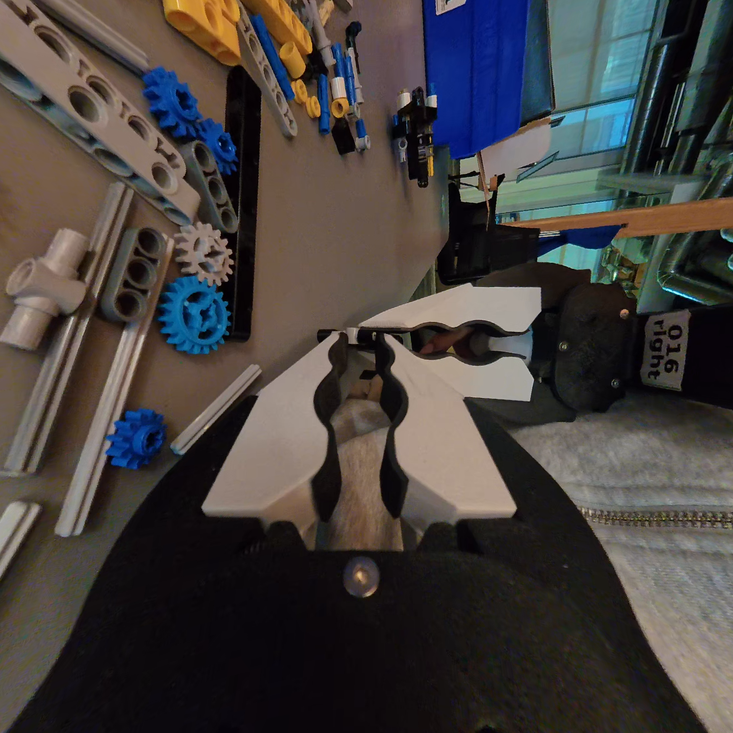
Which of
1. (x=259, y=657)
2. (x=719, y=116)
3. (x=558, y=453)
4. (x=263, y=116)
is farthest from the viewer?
(x=719, y=116)

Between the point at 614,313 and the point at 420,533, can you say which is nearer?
the point at 420,533

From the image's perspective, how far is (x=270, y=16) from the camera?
0.109 meters

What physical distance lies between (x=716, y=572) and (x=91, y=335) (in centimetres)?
26.7

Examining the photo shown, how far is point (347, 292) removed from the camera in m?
0.190

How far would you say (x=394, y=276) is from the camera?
0.280 meters

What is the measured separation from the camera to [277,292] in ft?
0.422

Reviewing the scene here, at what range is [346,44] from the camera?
173 mm

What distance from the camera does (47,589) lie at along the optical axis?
2.50 inches

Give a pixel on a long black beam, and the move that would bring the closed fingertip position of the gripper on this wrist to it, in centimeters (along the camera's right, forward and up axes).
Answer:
(242, 198), offset (-4.0, -5.5, 3.9)

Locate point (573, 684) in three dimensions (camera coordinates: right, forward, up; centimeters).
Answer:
(2.7, 4.0, -4.1)

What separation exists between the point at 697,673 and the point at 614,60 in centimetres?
685.9

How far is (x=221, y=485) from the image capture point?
2.70 inches

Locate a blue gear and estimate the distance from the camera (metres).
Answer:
(194, 313), 0.084 metres

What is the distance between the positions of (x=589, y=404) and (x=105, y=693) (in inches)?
8.45

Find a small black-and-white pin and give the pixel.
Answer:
(351, 334)

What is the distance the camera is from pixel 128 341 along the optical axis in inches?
2.84

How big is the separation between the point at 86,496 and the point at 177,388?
3.2cm

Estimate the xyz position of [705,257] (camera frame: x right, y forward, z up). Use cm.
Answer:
(303.9, 275.5, 97.3)

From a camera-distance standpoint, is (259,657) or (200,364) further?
(200,364)
